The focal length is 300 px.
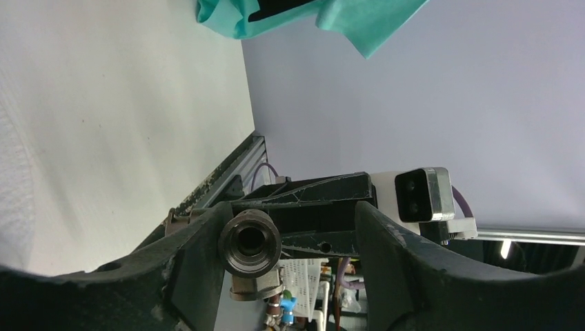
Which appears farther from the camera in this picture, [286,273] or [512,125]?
[286,273]

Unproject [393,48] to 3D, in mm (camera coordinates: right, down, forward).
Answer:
(221, -271, 682)

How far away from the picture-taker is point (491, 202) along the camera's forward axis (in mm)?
807

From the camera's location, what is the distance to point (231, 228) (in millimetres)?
120

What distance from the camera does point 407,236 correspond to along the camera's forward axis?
0.095 meters

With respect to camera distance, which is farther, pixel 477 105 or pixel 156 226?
pixel 477 105

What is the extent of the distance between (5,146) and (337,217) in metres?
0.277

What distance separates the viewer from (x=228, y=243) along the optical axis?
121 mm

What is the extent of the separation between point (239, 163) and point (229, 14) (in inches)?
12.30

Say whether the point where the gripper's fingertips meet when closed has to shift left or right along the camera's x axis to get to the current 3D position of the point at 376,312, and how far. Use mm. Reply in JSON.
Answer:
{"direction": "right", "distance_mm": 31}

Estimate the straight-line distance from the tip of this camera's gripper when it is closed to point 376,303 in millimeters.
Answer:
60

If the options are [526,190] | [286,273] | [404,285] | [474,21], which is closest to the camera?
[404,285]

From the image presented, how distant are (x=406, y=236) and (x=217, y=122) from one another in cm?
55.1

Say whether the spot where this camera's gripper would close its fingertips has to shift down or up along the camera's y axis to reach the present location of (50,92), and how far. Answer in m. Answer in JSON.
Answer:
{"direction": "up", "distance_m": 0.089}

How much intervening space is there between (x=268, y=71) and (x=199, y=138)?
31.9cm

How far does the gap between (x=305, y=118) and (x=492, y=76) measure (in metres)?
0.446

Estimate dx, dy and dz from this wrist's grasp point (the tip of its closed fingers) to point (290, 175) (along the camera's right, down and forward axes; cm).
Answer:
(-2.0, 0.9, 74.9)

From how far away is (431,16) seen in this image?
0.637 meters

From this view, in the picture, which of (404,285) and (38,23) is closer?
(404,285)

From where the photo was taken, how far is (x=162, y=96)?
434mm

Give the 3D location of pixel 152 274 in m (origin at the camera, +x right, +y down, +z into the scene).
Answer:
(-0.032, 0.024, 0.066)

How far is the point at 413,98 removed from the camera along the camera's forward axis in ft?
2.372

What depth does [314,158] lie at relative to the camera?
857 millimetres

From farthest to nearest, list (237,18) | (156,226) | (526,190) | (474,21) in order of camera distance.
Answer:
(526,190) → (474,21) → (237,18) → (156,226)

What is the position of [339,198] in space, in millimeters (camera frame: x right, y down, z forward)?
(33, 26, 240)

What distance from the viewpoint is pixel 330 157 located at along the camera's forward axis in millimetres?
842

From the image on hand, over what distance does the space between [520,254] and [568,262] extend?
732 mm
